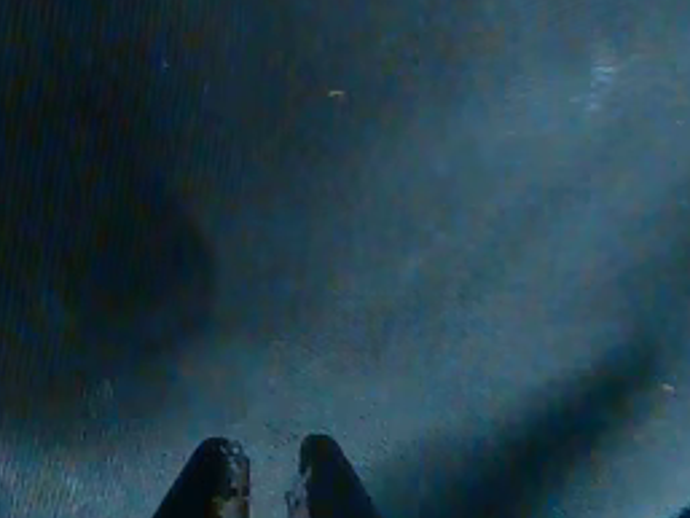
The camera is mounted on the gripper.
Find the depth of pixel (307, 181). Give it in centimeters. 15.0 centimetres
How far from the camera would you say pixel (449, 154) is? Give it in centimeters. 15.8 centimetres
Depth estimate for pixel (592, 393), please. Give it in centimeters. 17.8 centimetres
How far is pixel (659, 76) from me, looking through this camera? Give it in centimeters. 17.0 centimetres
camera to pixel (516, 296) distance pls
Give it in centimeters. 17.0 centimetres
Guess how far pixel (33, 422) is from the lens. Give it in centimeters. 14.3 centimetres
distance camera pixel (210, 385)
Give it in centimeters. 15.2 centimetres
